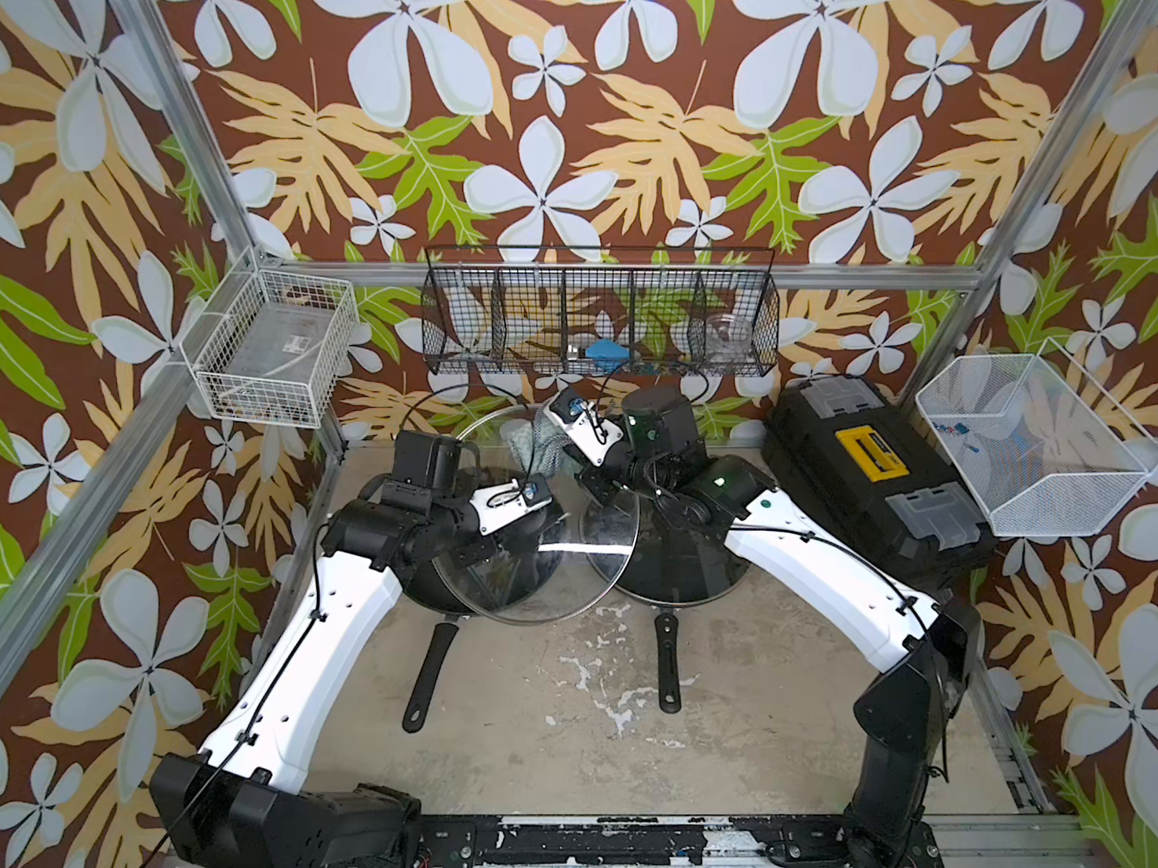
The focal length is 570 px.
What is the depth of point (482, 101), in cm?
76.8
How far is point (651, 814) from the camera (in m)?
0.79
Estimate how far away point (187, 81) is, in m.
0.75
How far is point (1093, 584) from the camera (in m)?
0.75
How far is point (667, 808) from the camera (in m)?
0.80
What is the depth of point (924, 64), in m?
0.75
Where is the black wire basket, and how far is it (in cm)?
(675, 311), 98.9 cm
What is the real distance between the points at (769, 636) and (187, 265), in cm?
103.3
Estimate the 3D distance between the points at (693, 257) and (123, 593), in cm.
92.8
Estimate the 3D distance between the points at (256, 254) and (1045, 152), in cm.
117.7
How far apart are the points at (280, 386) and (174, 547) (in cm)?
25.7
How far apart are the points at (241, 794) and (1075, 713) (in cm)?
99.6
